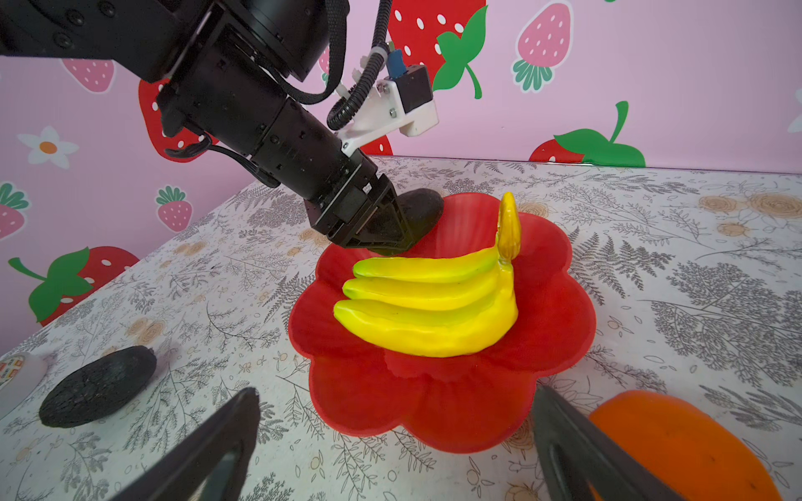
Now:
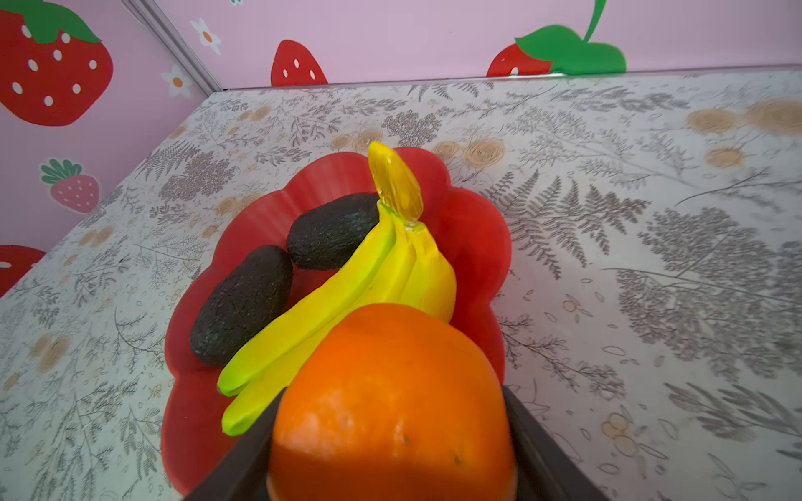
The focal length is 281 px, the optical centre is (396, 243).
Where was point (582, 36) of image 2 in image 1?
[608, 138]
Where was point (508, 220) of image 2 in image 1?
hidden
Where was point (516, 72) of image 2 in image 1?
[554, 159]
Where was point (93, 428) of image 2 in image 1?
[186, 392]
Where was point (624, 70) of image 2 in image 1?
[644, 165]
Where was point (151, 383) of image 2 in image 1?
[241, 361]
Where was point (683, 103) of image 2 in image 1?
[694, 190]
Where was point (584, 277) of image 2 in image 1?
[623, 305]
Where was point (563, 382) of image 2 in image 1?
[612, 380]
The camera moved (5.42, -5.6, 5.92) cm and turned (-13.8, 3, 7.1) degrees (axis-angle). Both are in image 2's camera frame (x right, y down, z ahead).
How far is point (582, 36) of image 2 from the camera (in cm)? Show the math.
In image 1: (608, 138)
Lens distortion: small, but non-square pixels can throw off triangulation
Estimated depth ≈ 30.0 cm
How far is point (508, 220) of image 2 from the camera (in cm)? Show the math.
In image 1: hidden, so can't triangulate
Estimated depth ≈ 23.4 cm
